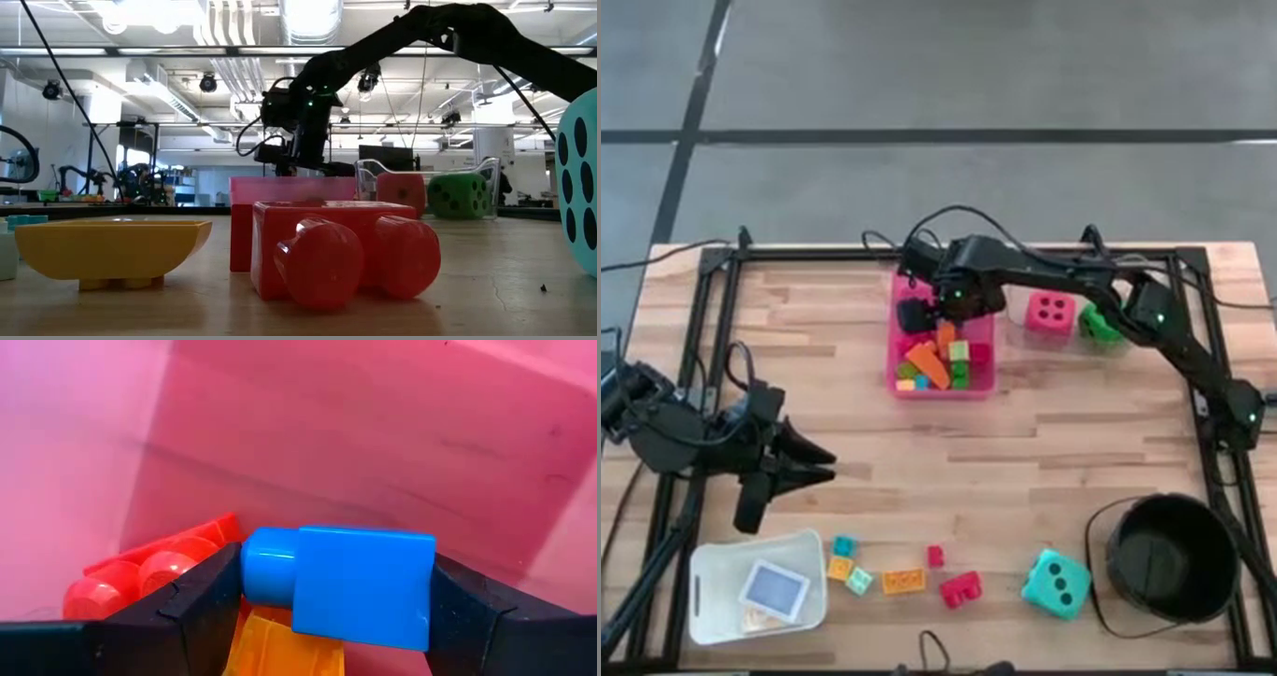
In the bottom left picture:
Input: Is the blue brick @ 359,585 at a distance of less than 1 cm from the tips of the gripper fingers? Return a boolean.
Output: False
